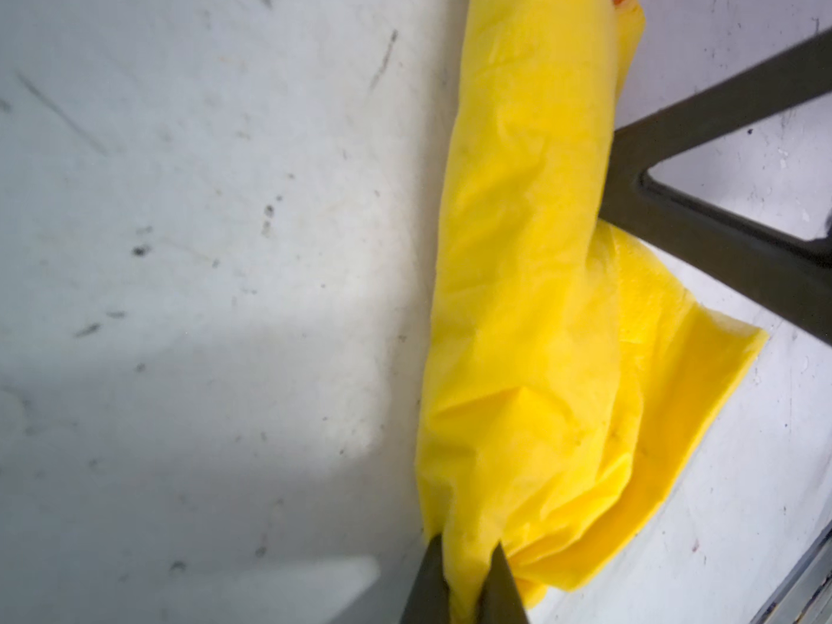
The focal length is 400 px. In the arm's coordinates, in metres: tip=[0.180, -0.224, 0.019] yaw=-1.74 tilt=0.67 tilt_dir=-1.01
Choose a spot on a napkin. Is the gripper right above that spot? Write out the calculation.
Napkin: at (522, 292)
Going straight down, the gripper lands at: (446, 546)
Offset right in the picture: about 0.002 m
Offset up in the picture: about 0.058 m
Picture right, in the arm's axes = (cos(yaw), sin(yaw)) = (cos(-1.74), sin(-1.74)) = (-0.168, -0.986)
Picture up, in the arm's axes = (-sin(yaw), cos(yaw)) = (0.986, -0.168)
Move = offset right * picture right + offset up * picture up = 0.002 * (-0.168, -0.986) + 0.058 * (0.986, -0.168) = (0.057, -0.012) m
New position = tip + move = (0.180, -0.224) + (0.057, -0.012) = (0.237, -0.236) m
Length of the move = sqrt(0.057^2 + (-0.012)^2) = 0.058 m
Lined up (within 0.02 m)? 0.058 >= 0.02, so no
